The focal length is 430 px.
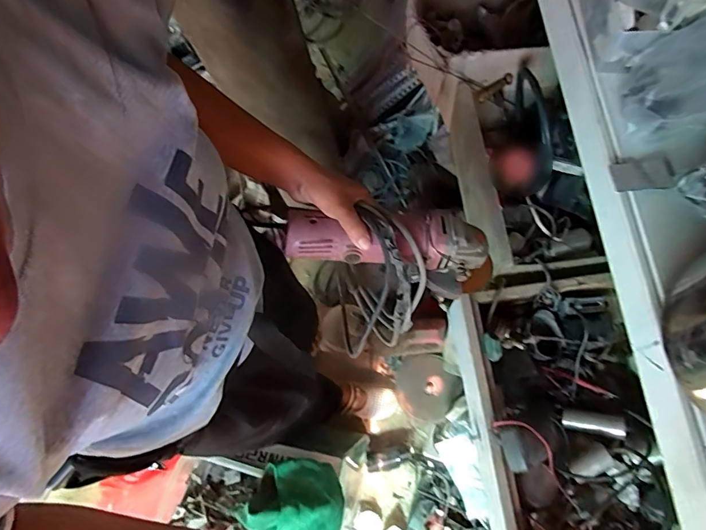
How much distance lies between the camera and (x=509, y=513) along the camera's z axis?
0.582 metres

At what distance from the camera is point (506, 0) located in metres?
0.936

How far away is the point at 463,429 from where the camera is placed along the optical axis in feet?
3.526

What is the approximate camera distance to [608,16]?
16.52 inches

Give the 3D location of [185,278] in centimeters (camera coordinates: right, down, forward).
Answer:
(-11.5, 1.0, 30.5)

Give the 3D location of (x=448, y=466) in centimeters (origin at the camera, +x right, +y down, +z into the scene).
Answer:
(25.1, 52.6, 109.0)

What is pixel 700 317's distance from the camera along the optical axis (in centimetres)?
30.1

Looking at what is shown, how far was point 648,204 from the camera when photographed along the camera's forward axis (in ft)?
1.367

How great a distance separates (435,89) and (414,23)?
0.402 ft

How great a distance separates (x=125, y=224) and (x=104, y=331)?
6.1cm

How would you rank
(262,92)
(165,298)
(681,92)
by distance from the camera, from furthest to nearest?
(262,92) > (681,92) > (165,298)

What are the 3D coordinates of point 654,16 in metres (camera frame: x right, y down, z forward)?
(0.285, -0.235, 0.378)

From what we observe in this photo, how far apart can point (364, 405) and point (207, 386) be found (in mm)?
896

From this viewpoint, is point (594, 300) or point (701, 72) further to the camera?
point (594, 300)

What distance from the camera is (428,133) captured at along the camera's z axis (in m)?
1.544

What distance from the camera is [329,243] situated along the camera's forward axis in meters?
0.507

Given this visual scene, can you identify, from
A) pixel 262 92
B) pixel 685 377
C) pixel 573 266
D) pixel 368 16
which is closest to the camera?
pixel 685 377

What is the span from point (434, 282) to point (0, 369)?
446 millimetres

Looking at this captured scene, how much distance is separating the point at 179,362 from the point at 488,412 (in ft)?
1.552

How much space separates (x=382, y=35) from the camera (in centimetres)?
164.0

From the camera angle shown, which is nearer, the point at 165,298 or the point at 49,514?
the point at 165,298

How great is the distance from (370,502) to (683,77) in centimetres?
123.6

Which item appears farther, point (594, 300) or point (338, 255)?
point (594, 300)
